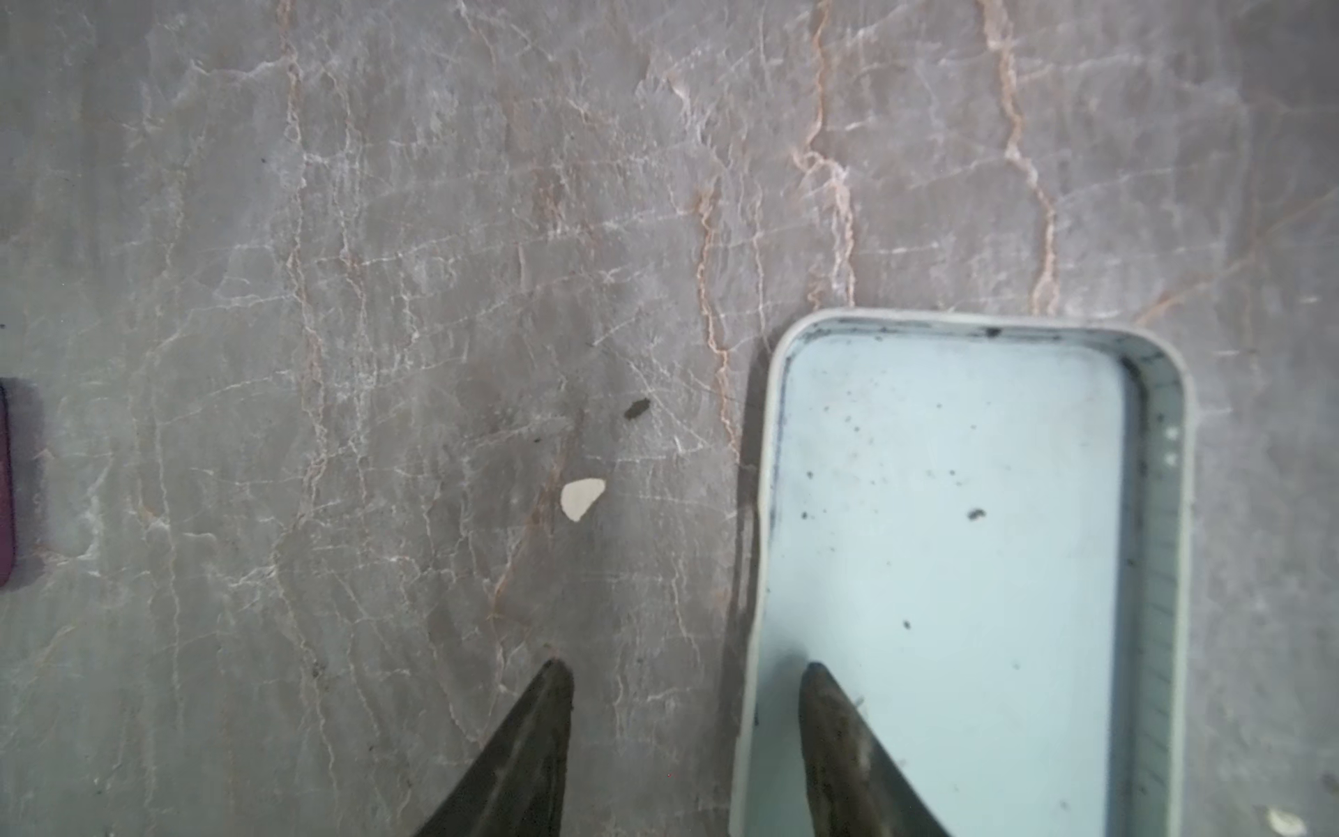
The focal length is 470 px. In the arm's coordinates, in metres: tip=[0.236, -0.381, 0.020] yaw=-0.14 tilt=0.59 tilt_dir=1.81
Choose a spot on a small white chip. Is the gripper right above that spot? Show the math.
Small white chip: at (581, 499)
Spot straight below the gripper: (694, 655)
Error right in the picture ~ -0.028 m
Error up in the picture ~ 0.032 m
Picture right, in the arm's axes = (cos(yaw), sin(yaw)) = (cos(-0.14), sin(-0.14)) = (0.990, -0.140)
Picture up, in the arm's axes = (-sin(yaw), cos(yaw)) = (0.140, 0.990)
Move = error right * picture right + error up * picture up = -0.028 * (0.990, -0.140) + 0.032 * (0.140, 0.990) = (-0.023, 0.036) m
Goal = tip + move = (0.236, -0.381) + (-0.023, 0.036) = (0.213, -0.345) m
Length of the move = sqrt((-0.023)**2 + 0.036**2) = 0.043 m
Lined up (within 0.02 m)? 0.043 >= 0.02, so no
